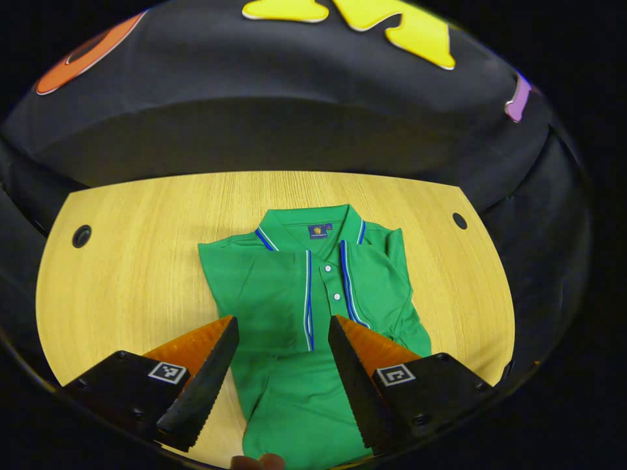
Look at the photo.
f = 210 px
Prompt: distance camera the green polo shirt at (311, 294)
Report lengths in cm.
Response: about 26.6 centimeters

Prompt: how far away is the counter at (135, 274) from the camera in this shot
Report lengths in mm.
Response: about 223 millimeters

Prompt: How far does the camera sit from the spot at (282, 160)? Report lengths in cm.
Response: about 38.5 centimeters

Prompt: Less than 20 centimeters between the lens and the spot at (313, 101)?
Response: no

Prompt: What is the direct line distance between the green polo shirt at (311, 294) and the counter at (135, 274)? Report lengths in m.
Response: about 0.267 meters

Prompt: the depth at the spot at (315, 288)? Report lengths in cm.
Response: about 27.1 centimeters

